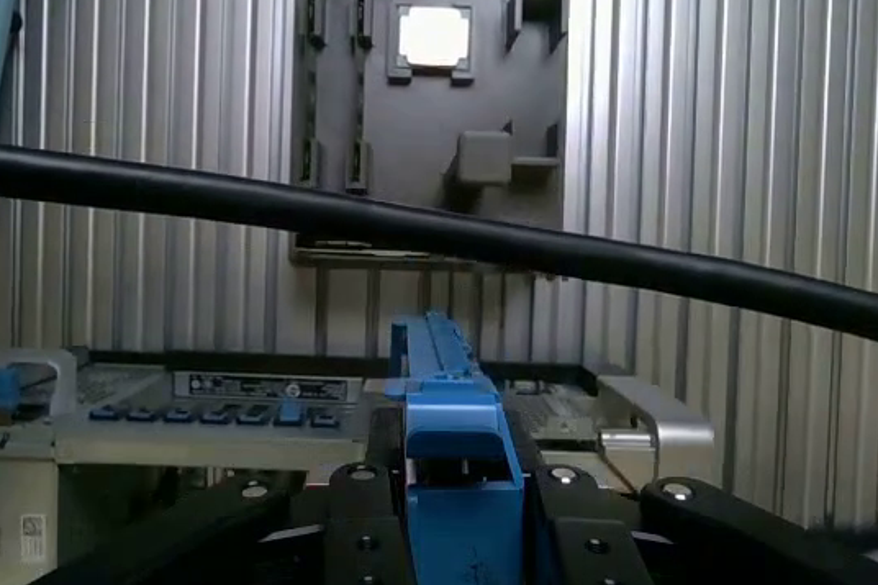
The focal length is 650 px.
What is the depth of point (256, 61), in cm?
49.5
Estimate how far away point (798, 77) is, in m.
0.49
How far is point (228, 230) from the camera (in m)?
0.50
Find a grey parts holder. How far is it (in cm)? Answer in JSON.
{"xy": [428, 89], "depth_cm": 48.4}
